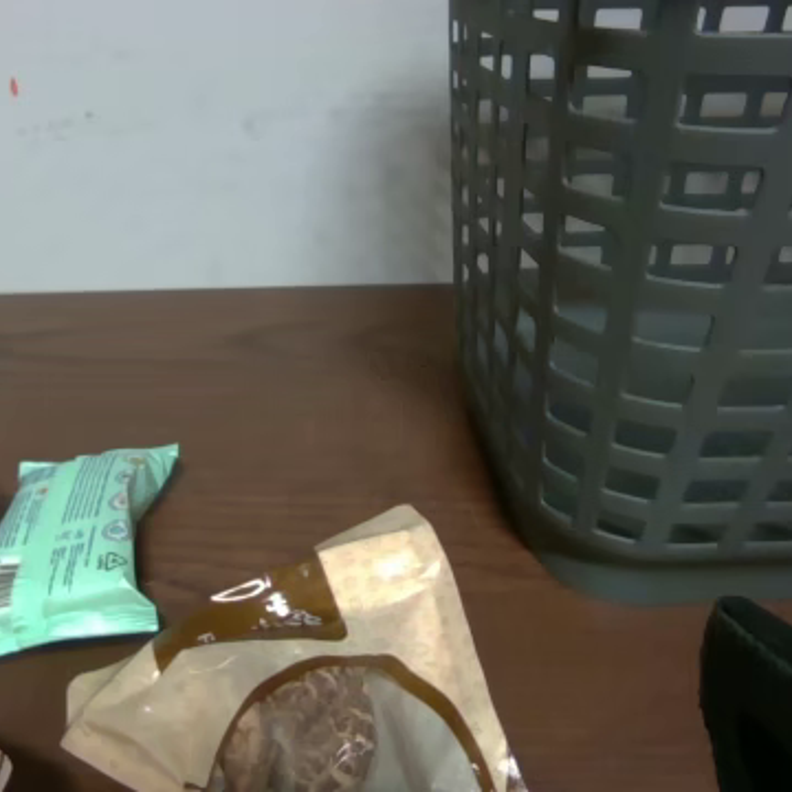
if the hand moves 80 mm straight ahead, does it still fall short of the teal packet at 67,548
yes
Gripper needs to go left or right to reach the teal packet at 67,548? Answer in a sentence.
The teal packet at 67,548 is positioned to the gripper's left.
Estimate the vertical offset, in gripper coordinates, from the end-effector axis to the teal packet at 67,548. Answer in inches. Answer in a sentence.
For the arm to point straight at the teal packet at 67,548, its up/down shift in the gripper frame is 4.7 in down.
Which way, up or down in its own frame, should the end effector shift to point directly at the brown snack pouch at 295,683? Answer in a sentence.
In the gripper's frame, pointing straight at the brown snack pouch at 295,683 requires the gripper to move down.
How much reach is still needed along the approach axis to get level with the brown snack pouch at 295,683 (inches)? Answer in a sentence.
Measured along the approach axis, the fingertips are short of the brown snack pouch at 295,683 by 3.8 in.
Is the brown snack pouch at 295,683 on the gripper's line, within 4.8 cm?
no
